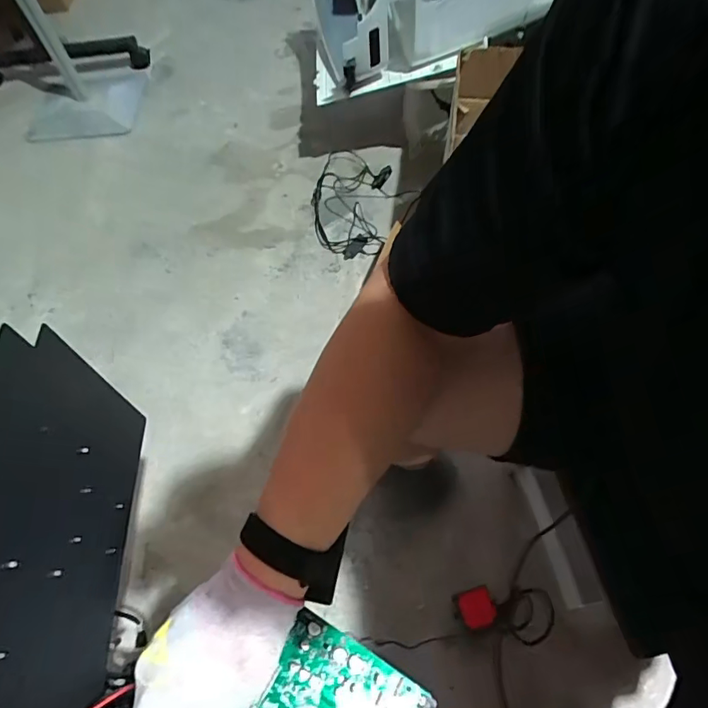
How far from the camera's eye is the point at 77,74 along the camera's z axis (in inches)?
52.56

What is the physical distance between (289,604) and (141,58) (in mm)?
1482

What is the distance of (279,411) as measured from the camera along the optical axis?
3.298ft

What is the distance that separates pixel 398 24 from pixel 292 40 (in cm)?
40.5

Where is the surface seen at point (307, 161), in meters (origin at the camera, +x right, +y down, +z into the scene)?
(-0.126, -0.522, 1.336)

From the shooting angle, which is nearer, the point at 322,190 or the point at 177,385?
the point at 177,385

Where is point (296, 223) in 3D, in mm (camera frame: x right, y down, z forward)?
(-146, -335, 1263)

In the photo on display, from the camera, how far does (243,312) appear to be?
113.4cm

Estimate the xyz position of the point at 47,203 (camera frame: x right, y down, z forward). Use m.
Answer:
(-0.767, -0.377, 1.235)

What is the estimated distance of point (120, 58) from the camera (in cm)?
133.7

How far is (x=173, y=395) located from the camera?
3.320ft

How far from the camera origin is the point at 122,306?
3.634 feet

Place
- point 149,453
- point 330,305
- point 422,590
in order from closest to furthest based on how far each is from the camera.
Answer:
point 422,590, point 149,453, point 330,305

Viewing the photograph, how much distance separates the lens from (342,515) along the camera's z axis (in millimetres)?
350

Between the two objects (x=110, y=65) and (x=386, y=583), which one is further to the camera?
(x=110, y=65)

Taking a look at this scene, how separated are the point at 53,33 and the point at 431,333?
141.7cm

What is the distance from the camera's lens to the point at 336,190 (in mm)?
1274

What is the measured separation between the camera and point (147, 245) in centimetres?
122.6

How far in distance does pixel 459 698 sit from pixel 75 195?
55.04 inches

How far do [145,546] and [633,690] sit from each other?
855mm

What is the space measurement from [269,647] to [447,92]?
47.98 inches

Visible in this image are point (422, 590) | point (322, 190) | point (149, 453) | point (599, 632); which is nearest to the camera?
point (599, 632)

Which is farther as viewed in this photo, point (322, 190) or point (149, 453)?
point (322, 190)
